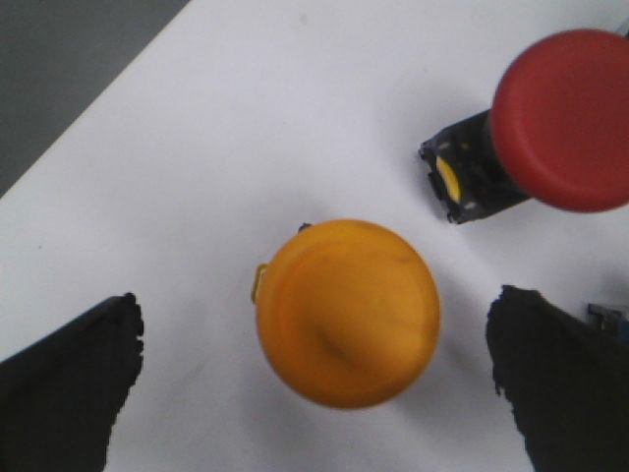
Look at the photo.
Input: the depth at pixel <88, 383>?
Options: 173 mm | 81 mm
Output: 81 mm
Input: Distance from pixel <407, 398> to pixel <524, 18>?
Options: 144 mm | 228 mm
Output: 144 mm
Input: What's the range from the camera to pixel <407, 398>?
Options: 170 mm | 36 mm | 78 mm
Output: 170 mm
Input: Can you tell how far pixel <557, 254> is from the camera?
Options: 109 mm | 173 mm
Output: 173 mm
Input: Which sits in front relative to the camera, pixel <418, 436> or pixel <372, 281>?
Options: pixel <372, 281> | pixel <418, 436>
Output: pixel <372, 281>
Input: how about pixel <524, 18>, is it farther than 300 mm from the camera
Options: No | Yes
Output: No
